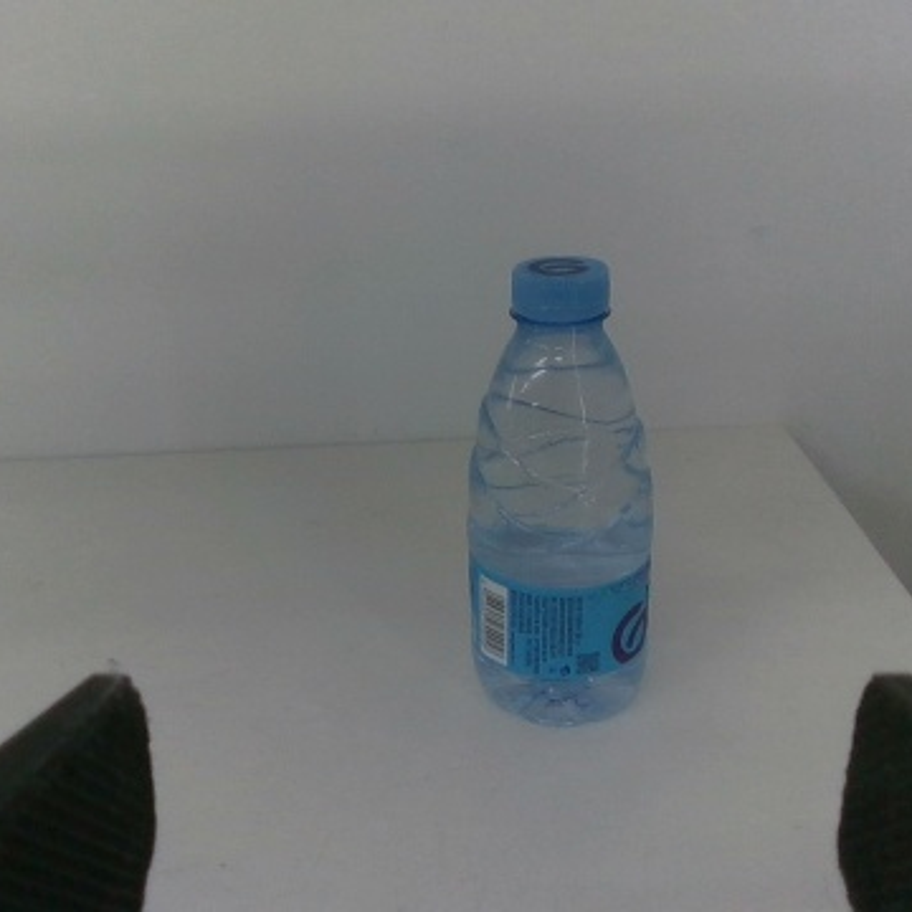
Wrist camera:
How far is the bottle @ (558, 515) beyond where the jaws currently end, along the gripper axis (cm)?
Approx. 25.9 cm.
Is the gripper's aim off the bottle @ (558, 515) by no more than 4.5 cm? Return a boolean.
false
